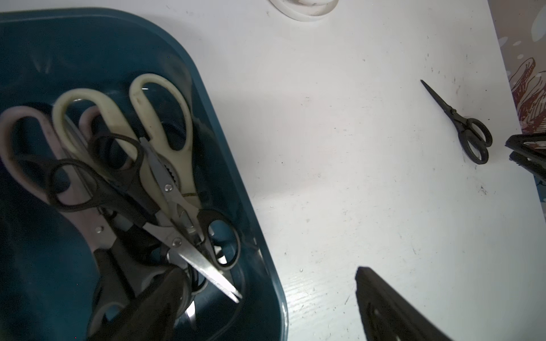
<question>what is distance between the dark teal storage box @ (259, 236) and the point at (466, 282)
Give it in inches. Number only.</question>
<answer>14.1</answer>
